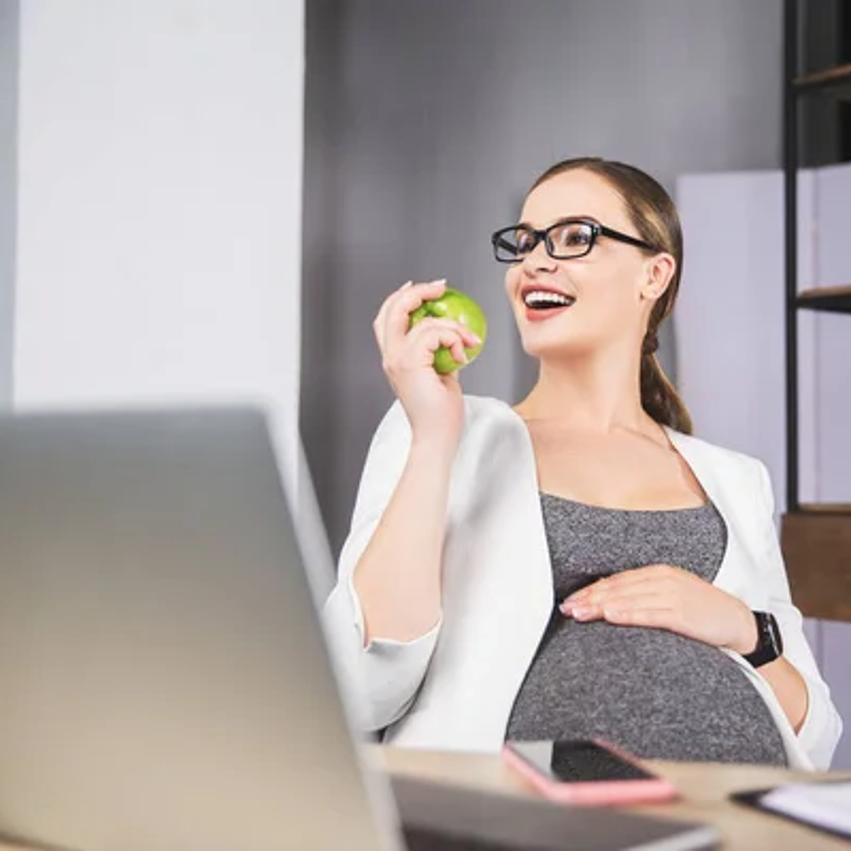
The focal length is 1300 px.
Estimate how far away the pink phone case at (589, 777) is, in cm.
66.7
